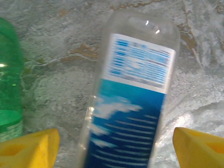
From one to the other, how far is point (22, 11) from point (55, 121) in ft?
0.341

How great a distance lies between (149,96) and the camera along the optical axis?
0.078 meters

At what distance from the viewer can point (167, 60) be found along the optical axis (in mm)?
80

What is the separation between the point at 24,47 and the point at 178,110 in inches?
6.27

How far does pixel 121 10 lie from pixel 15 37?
93mm

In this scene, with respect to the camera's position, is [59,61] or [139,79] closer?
[139,79]

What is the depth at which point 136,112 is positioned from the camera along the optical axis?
0.251ft

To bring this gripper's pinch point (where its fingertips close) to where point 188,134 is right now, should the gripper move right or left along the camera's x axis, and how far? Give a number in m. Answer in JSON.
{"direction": "right", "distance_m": 0.041}

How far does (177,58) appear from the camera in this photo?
138 mm

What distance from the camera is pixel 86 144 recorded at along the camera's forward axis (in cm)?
7.6

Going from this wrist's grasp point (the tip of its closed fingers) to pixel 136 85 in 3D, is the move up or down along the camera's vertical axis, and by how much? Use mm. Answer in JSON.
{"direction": "up", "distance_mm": 34}

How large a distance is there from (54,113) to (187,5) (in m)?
0.169

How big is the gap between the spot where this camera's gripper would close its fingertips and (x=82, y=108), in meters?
0.049

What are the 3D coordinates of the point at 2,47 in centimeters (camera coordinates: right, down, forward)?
(-6.9, -2.2, 8.4)

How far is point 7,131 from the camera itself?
0.282 ft

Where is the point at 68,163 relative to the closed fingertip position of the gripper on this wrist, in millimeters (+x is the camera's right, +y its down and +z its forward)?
(-45, 41, 37)

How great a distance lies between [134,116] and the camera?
76 millimetres

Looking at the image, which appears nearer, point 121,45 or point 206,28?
point 121,45

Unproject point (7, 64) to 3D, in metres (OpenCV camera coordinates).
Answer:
(-0.068, -0.012, 0.087)

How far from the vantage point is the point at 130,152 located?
76 millimetres

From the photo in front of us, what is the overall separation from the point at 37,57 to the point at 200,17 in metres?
0.165

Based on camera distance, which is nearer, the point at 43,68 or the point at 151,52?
the point at 151,52

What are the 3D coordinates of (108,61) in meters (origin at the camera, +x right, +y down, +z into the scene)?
(-0.003, -0.013, 0.077)

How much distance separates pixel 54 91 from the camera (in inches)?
5.00

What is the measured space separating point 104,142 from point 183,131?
47 millimetres
